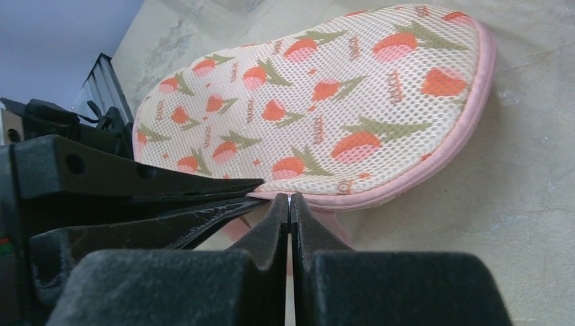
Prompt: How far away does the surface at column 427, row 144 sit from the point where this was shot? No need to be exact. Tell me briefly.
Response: It's 14 centimeters away.

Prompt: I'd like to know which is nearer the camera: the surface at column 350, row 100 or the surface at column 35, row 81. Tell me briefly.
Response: I'd say the surface at column 350, row 100.

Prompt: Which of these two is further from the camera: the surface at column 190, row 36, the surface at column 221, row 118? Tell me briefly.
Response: It would be the surface at column 190, row 36.

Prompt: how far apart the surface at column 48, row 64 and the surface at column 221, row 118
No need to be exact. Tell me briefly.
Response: Approximately 58 centimeters.

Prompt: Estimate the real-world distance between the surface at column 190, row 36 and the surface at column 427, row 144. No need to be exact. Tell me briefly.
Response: I get 40 centimeters.

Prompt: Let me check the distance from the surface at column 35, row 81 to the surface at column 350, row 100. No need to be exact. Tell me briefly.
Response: It's about 71 centimeters.

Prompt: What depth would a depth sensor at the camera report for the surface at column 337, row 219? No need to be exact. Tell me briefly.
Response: 23 centimeters or so.

